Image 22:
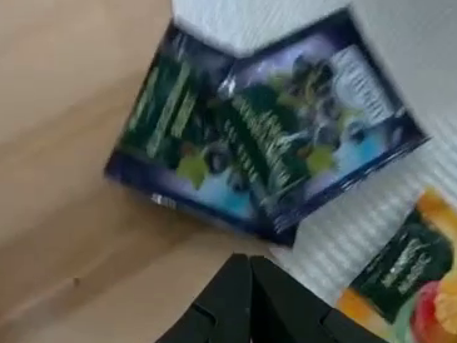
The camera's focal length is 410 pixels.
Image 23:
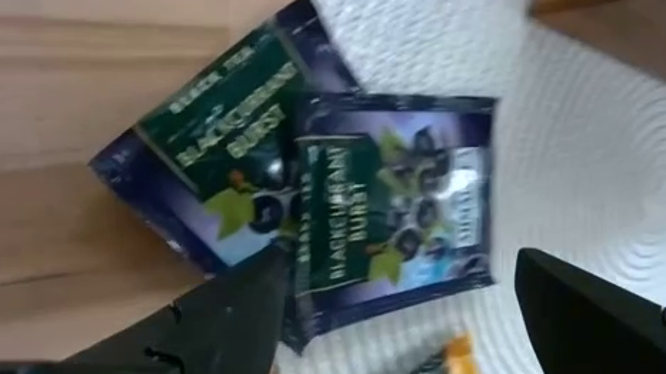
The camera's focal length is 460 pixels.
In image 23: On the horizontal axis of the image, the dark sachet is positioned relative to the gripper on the left.
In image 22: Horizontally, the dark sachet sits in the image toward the right.
